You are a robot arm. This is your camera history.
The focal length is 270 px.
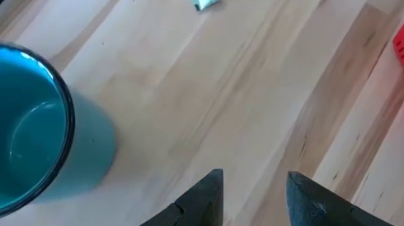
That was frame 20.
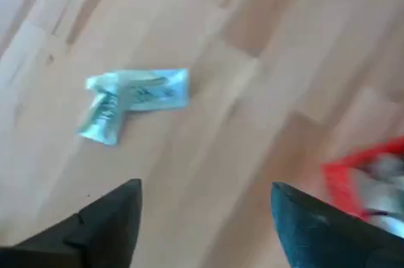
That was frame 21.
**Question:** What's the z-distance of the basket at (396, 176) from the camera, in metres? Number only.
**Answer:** 0.192

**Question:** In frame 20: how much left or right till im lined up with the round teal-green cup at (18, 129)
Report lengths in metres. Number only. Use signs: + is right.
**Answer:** -0.206

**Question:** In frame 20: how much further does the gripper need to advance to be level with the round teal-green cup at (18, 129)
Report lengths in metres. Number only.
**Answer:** 0.130

